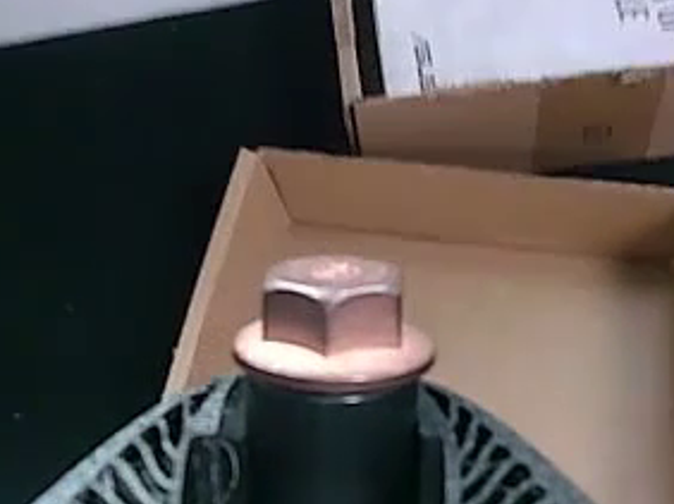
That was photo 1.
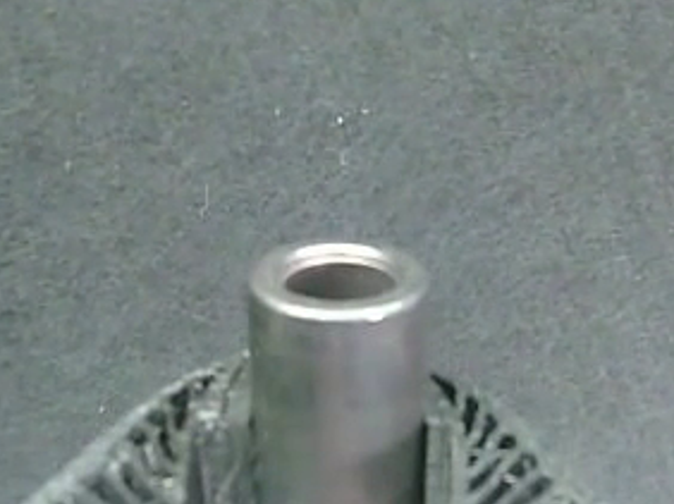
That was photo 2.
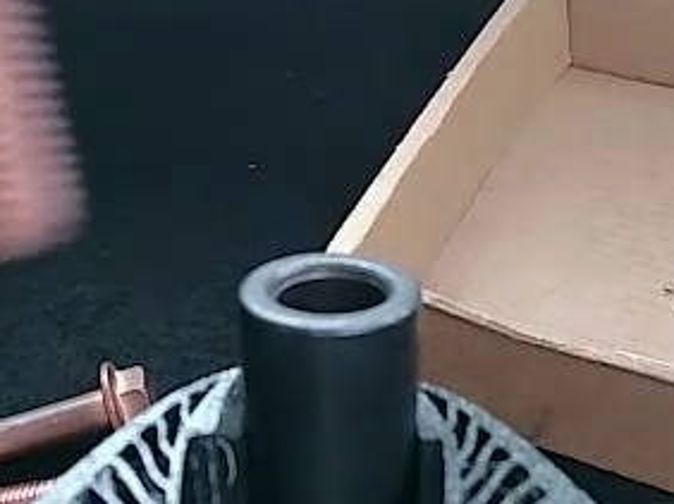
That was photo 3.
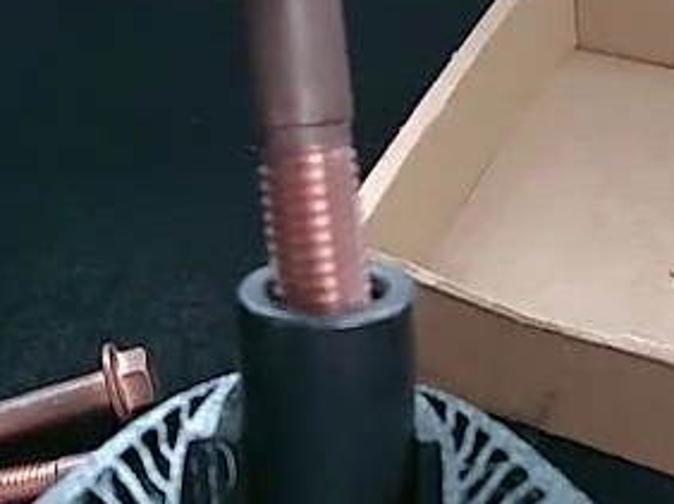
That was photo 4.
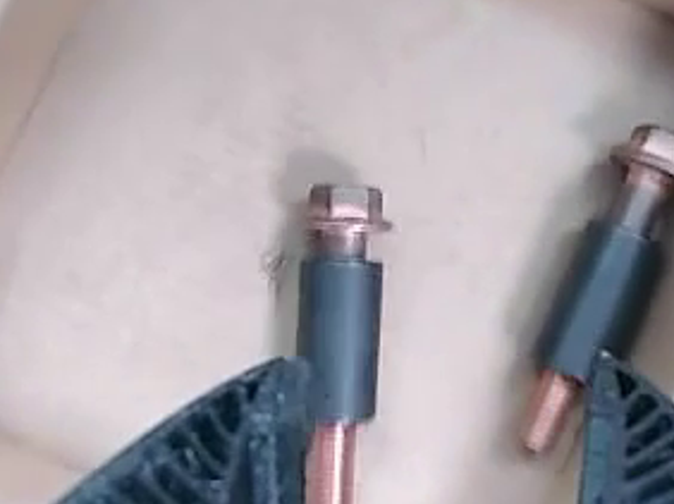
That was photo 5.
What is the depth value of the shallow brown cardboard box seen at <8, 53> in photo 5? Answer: 209 mm
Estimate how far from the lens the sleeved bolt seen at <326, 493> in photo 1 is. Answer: 119 mm
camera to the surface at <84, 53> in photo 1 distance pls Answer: 446 mm
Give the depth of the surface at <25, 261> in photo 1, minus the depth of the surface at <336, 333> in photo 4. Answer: 288 mm
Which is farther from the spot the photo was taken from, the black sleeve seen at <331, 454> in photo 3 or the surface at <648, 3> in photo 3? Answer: the surface at <648, 3> in photo 3
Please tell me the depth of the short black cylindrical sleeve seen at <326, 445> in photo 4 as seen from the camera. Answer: 111 mm
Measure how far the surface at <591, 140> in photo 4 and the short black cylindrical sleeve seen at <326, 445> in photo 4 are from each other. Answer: 230 mm
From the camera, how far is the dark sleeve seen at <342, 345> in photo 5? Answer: 228 mm
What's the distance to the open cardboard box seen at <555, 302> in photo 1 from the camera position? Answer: 355 mm
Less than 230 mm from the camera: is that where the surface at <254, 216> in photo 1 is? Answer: no
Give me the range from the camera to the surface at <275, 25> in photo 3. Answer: 397 mm
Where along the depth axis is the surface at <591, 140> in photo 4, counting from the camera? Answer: 321 mm
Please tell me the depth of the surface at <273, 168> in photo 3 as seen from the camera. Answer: 337 mm
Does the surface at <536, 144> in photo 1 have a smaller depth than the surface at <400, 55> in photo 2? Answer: no
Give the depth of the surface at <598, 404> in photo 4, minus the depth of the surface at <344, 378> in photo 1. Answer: 124 mm
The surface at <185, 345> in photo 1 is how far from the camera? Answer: 316 mm
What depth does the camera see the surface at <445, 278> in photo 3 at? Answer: 291 mm
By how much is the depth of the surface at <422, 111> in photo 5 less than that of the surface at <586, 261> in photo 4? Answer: 40 mm
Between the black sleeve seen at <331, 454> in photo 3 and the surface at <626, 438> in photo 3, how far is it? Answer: 142 mm
